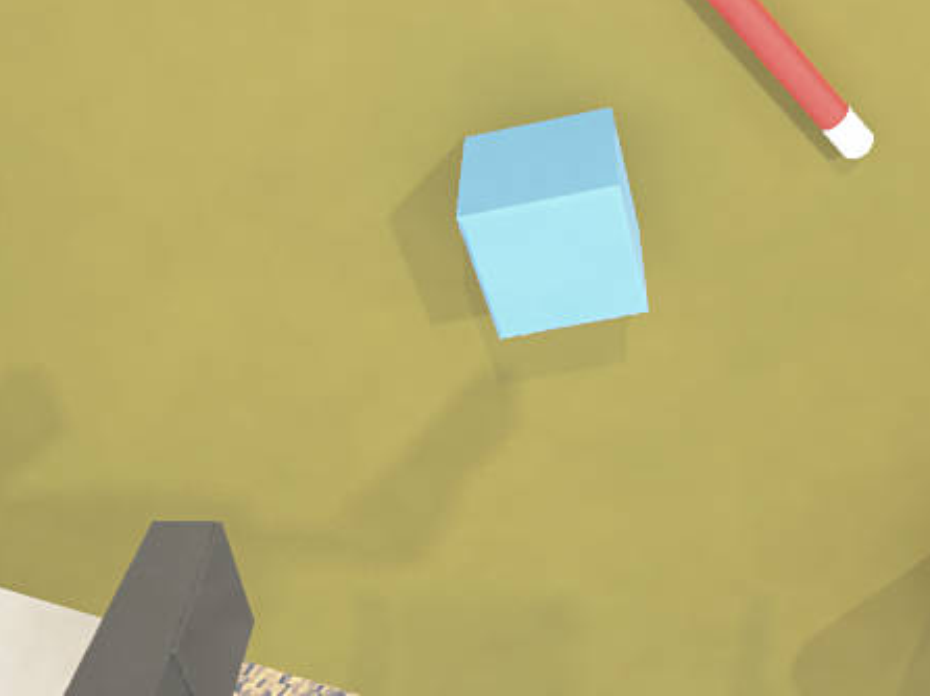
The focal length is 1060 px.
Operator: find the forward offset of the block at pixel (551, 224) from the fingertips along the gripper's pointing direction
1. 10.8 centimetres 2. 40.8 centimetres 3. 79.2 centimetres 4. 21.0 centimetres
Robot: 1.
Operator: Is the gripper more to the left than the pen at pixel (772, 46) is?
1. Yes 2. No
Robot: 1.
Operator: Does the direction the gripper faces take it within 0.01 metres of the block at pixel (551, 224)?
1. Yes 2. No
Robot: 2.
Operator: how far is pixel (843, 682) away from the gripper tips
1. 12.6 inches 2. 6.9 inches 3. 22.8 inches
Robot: 1.
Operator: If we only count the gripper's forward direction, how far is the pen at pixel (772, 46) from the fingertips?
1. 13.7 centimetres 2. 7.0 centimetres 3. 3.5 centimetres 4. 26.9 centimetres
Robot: 1.
